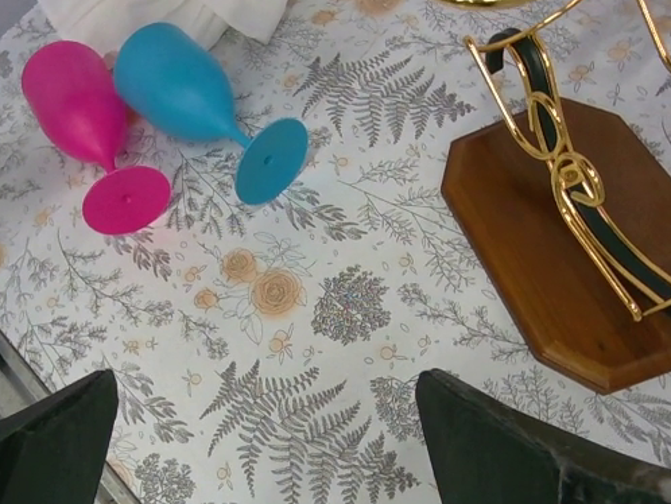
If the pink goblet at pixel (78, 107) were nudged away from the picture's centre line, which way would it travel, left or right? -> Left
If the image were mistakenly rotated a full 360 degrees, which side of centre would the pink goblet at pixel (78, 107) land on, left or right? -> Left
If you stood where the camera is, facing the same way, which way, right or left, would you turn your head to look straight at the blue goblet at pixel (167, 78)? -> Left
